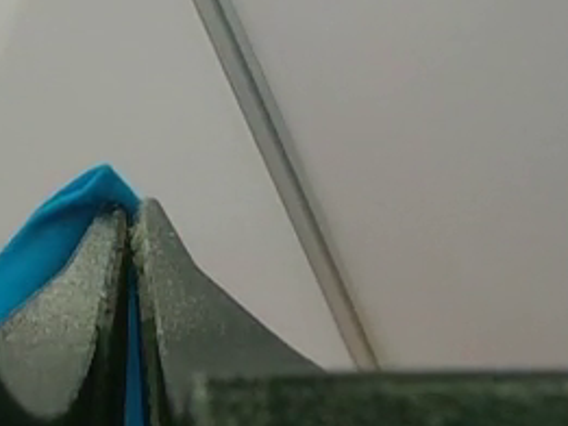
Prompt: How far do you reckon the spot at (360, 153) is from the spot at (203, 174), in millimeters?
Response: They're about 196 millimeters apart.

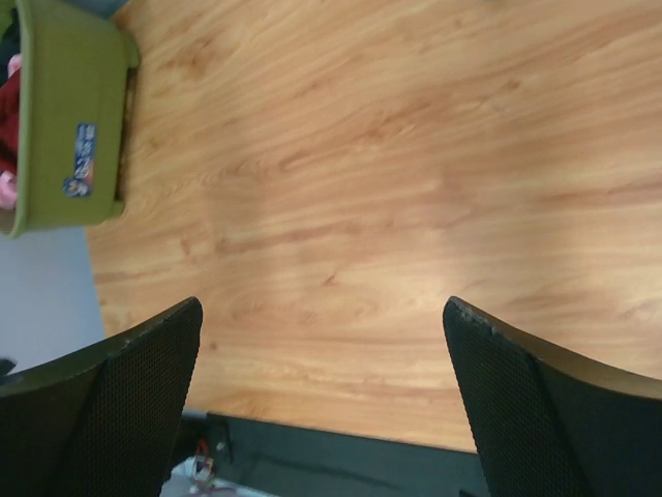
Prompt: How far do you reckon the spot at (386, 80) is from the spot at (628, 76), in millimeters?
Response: They're about 218 millimeters apart.

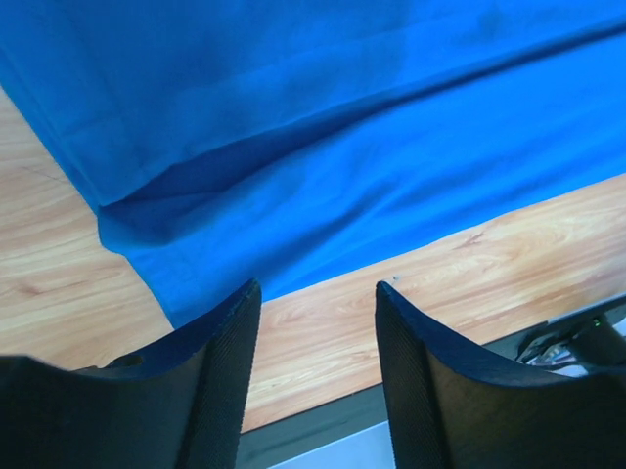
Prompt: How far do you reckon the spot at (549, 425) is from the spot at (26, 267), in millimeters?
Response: They're about 191 millimeters apart.

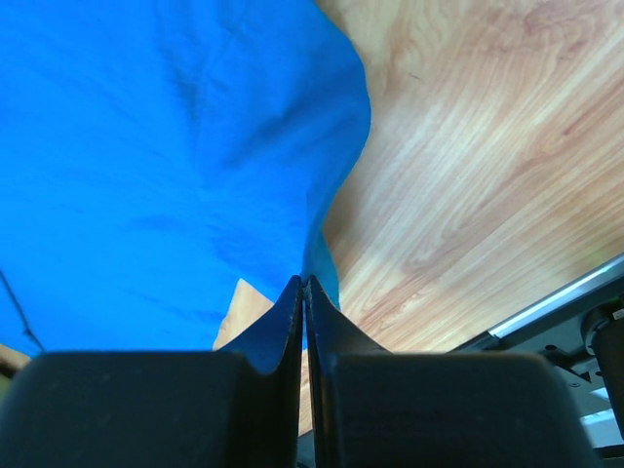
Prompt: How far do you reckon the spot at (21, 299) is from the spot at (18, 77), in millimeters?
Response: They're about 314 millimeters apart.

